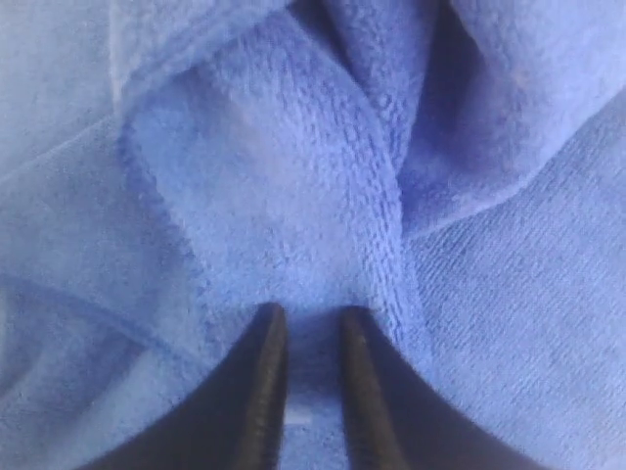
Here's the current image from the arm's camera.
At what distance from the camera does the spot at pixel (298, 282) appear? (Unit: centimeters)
Estimated at 11.1 cm.
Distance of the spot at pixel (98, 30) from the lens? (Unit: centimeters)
About 16.1 cm from the camera.
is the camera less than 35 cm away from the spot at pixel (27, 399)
yes
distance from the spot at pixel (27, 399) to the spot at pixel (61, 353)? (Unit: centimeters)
Roughly 2.1 cm.
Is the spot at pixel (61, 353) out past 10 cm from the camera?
yes
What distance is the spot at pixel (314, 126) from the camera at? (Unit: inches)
Its depth is about 4.0 in.
